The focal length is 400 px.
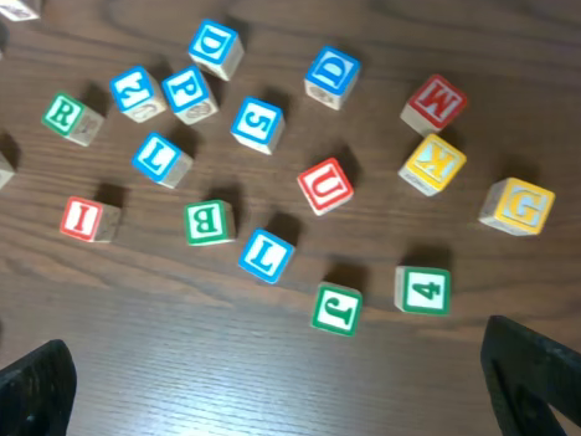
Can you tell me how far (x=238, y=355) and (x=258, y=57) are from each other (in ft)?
0.798

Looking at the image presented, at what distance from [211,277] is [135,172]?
4.38 inches

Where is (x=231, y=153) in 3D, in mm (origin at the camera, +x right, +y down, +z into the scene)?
(-49, -53, 329)

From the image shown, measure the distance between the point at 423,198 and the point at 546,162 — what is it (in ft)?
0.302

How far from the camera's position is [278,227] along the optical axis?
1.052 feet

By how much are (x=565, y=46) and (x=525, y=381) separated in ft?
1.066

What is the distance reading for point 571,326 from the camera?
0.297 meters

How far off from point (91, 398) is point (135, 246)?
0.130 metres

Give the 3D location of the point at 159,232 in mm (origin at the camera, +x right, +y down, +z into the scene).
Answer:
(-109, 12, 328)

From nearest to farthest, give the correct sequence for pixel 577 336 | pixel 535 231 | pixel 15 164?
pixel 535 231, pixel 577 336, pixel 15 164

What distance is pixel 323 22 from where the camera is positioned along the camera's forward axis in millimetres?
332

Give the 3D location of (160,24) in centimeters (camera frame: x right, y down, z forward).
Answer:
(-11.4, -17.0, 34.5)

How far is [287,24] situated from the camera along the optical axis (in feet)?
1.098

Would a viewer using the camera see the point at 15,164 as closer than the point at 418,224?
No

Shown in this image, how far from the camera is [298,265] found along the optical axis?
0.317 m

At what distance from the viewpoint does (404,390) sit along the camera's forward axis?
0.303 meters

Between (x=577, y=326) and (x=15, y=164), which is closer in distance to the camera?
(x=577, y=326)

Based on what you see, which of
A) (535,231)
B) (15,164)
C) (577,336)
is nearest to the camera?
(535,231)

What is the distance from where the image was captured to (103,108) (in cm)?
34.2

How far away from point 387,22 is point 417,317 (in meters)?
0.232

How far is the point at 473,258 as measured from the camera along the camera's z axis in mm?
307

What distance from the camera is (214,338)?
31.7 centimetres

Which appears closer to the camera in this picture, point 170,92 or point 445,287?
point 445,287
